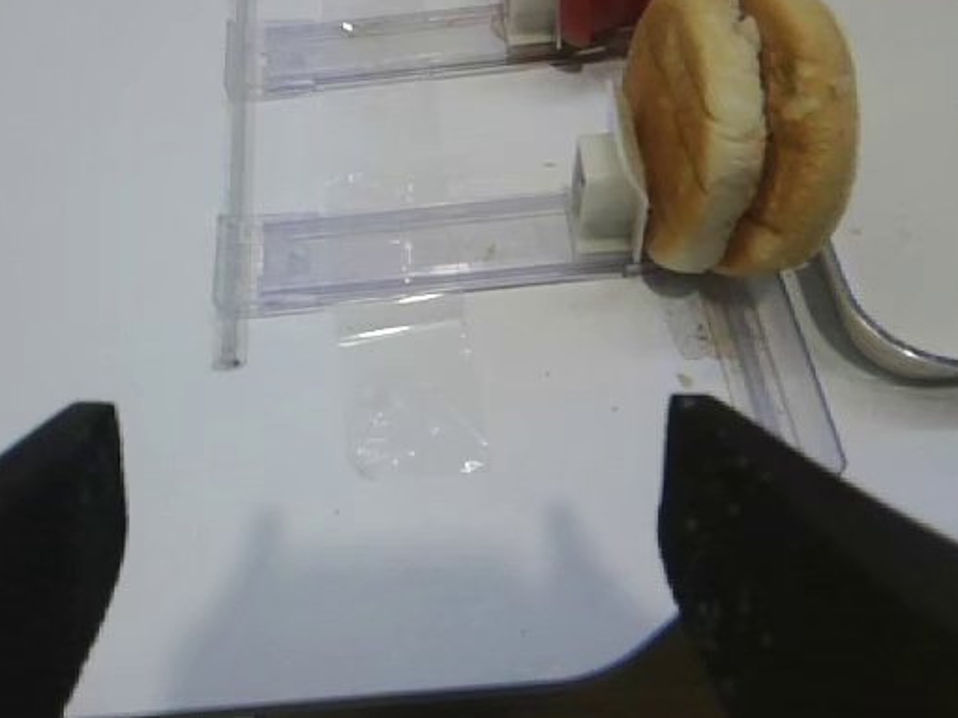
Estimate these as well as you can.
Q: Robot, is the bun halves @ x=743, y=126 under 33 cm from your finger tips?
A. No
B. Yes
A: B
